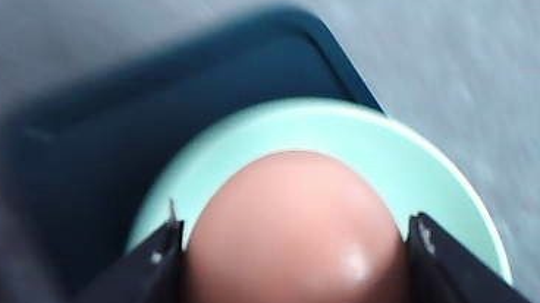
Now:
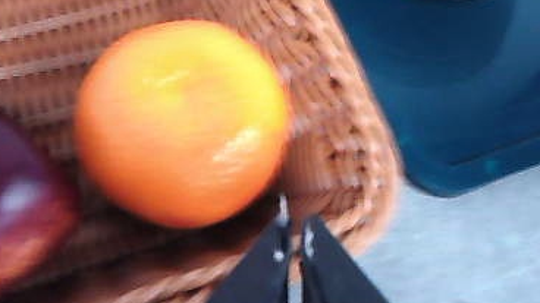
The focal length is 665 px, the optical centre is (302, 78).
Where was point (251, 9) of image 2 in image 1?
out of view
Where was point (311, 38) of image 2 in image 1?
out of view
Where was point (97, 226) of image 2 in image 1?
out of view
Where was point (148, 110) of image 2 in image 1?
out of view
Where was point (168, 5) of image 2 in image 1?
out of view
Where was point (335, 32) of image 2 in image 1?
out of view
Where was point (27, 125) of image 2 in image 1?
out of view
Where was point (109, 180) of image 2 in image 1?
out of view
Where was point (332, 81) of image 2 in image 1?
out of view
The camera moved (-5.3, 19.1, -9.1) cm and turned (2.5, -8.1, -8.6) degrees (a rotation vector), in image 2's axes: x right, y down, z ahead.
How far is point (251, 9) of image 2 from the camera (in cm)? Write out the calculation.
In image 1: out of view, so can't triangulate
Estimated depth ≈ 28.7 cm
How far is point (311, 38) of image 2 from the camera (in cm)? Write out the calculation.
In image 1: out of view, so can't triangulate
Estimated depth ≈ 25.9 cm
